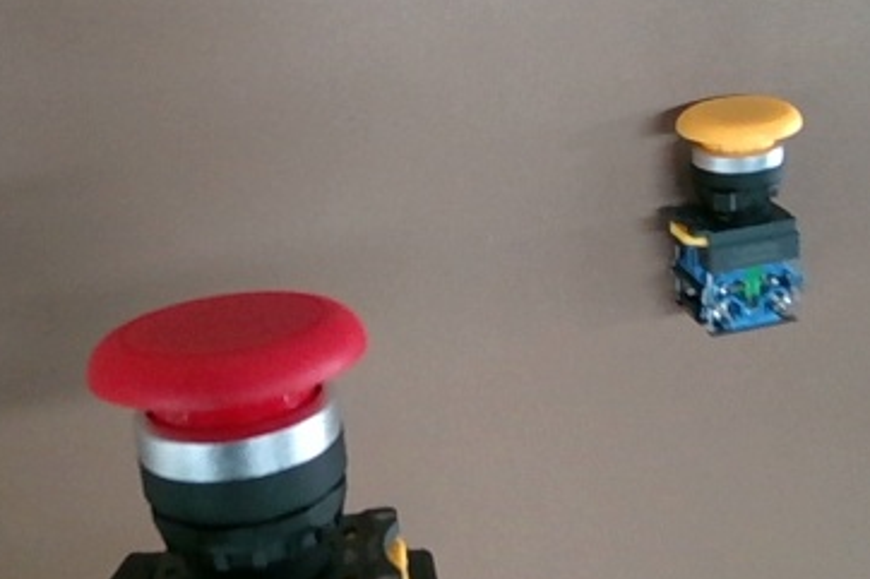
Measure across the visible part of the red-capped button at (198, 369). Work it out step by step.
Physical span ≈ 3.7 cm
Edges: (90, 383), (365, 349)
Apparent span = sqrt((365 - 90)^2 + (383 - 349)^2) = 277 px
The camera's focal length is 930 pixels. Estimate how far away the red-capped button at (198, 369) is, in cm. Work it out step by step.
Depth = focal length * physical span / apparent span = 930 * 3.7 / 277 = 12.4 cm
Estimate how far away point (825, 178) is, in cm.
33.5
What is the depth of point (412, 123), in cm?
31.4
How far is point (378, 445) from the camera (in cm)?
35.4
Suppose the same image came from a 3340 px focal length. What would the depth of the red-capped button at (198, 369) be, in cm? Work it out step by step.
Depth = focal length * physical span / apparent span = 3340 * 3.7 / 277 = 44.6 cm
